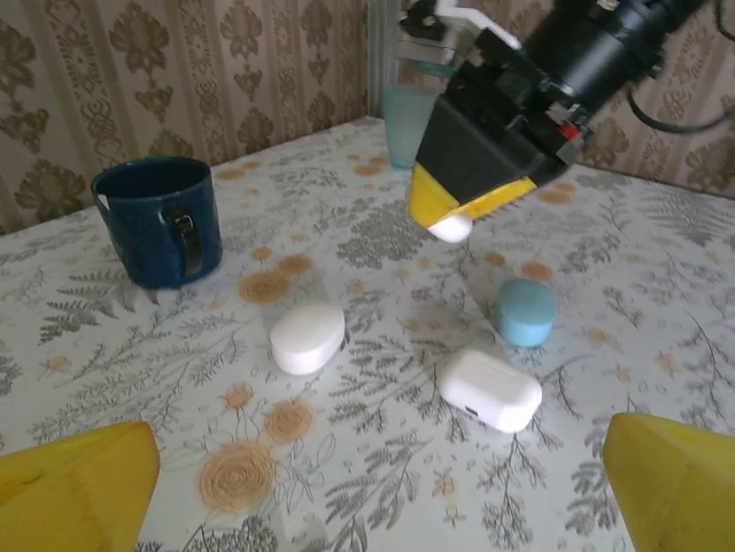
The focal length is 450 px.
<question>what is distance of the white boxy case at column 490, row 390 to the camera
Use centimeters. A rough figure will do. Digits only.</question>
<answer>26</answer>
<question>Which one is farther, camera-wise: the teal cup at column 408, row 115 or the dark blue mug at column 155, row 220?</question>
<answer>teal cup</answer>
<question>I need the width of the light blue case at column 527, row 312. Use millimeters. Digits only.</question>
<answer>39</answer>
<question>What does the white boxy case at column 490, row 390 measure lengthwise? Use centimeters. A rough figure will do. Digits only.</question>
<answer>6</answer>
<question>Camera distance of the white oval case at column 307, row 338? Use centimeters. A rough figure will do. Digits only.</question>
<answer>29</answer>
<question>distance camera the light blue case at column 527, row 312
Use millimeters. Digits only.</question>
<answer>317</answer>
